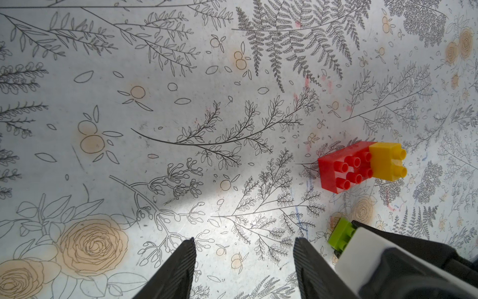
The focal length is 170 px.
From one end to the other, the small yellow plastic brick located at (389, 155) is roughly 0.034 m.
The camera sees the red studded plastic brick located at (344, 167) at a depth of 0.157 m.
From one end to the other, the red studded plastic brick located at (344, 167) is roughly 0.051 m.
Between the small yellow plastic brick located at (389, 155) and the red studded plastic brick located at (344, 167), the distance is 0.041 m.
